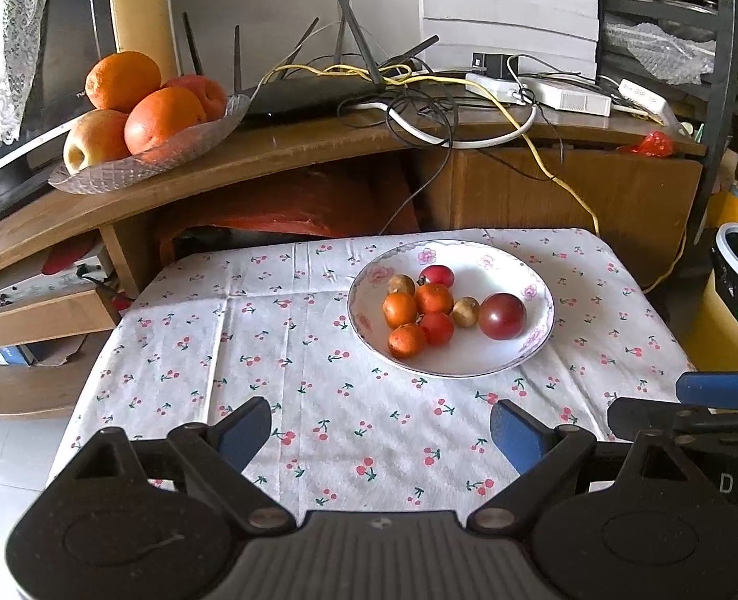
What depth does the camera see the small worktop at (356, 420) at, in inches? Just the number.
10.9
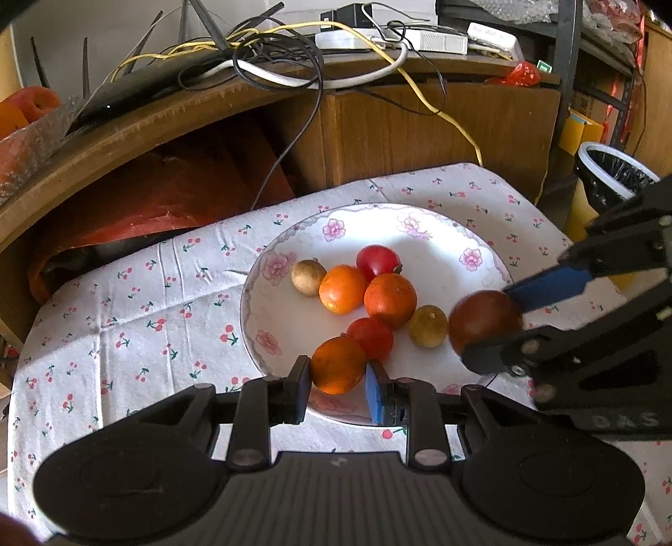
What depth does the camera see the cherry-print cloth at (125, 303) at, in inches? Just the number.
9.4
